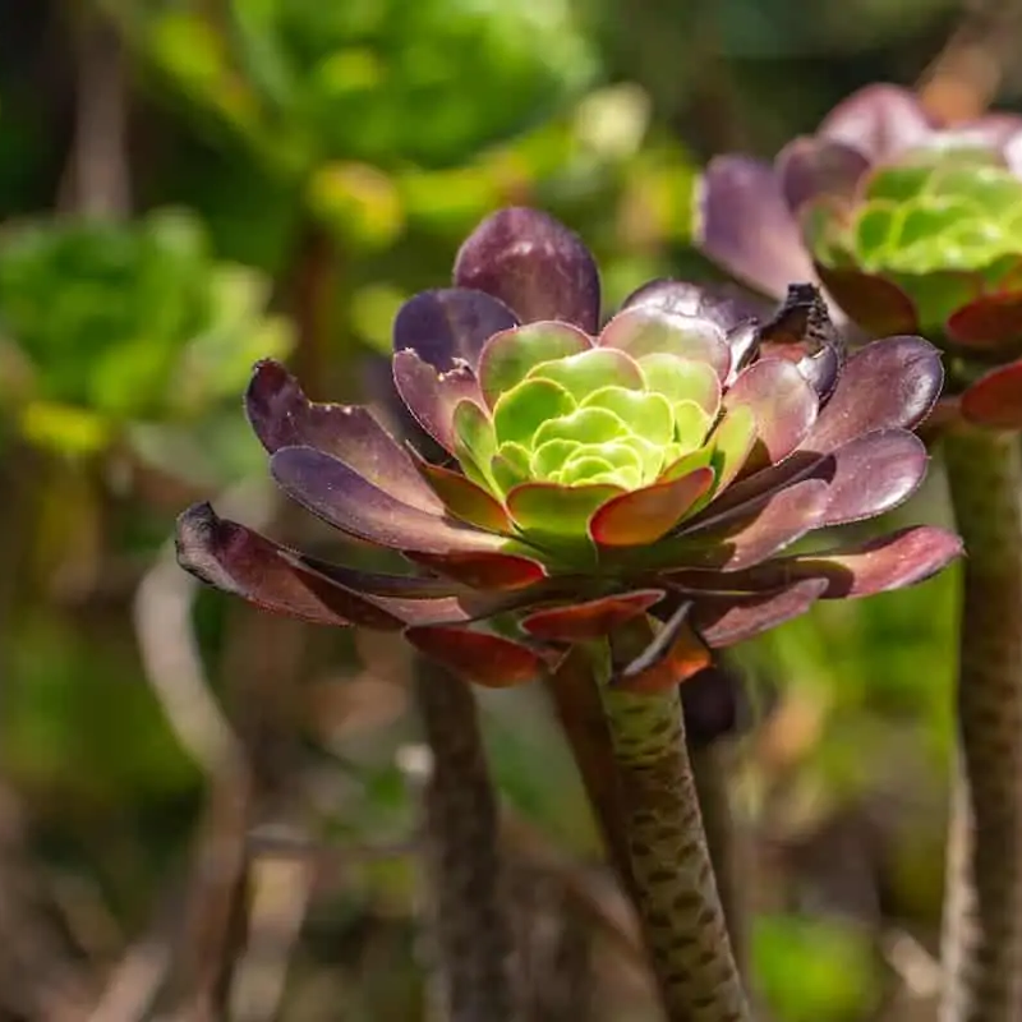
<question>How far from the camera would you say the purple-tipped leaf at column 369, row 506 is? Round it.</question>
<answer>The purple-tipped leaf at column 369, row 506 is at a depth of 55 cm.</answer>
<question>How far from the camera would you say the aeonium rosette at column 589, row 473 is? Round it.</question>
<answer>The aeonium rosette at column 589, row 473 is at a depth of 58 cm.</answer>
<question>How far from the camera would you say the thick fleshy leaf at column 838, row 566 is? Round it.</question>
<answer>The thick fleshy leaf at column 838, row 566 is at a depth of 55 cm.</answer>
<question>How far from the camera would you say the spot at pixel column 479, row 841 is? Round it.</question>
<answer>The spot at pixel column 479, row 841 is at a depth of 70 cm.</answer>
<question>How far from the camera would you say the spot at pixel column 443, row 409 is? Round it.</question>
<answer>The spot at pixel column 443, row 409 is at a depth of 58 cm.</answer>
